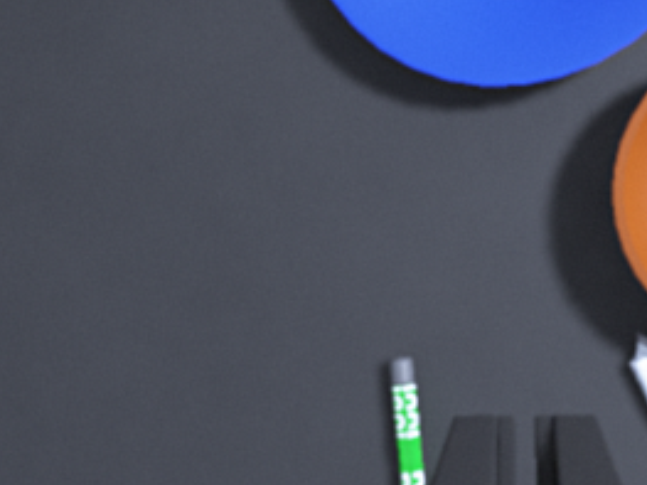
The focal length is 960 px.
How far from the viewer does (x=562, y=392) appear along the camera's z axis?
0.31 m

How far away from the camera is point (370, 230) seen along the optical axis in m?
0.34

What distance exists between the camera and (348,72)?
34.1 centimetres

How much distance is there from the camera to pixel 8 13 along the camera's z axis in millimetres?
395

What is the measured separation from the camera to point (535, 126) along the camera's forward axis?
31.4cm

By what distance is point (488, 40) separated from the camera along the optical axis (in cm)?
30.8

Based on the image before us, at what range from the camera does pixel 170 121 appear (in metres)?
0.37

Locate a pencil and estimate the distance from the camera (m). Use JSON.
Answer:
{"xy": [407, 441], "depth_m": 0.322}

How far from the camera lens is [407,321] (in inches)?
13.00
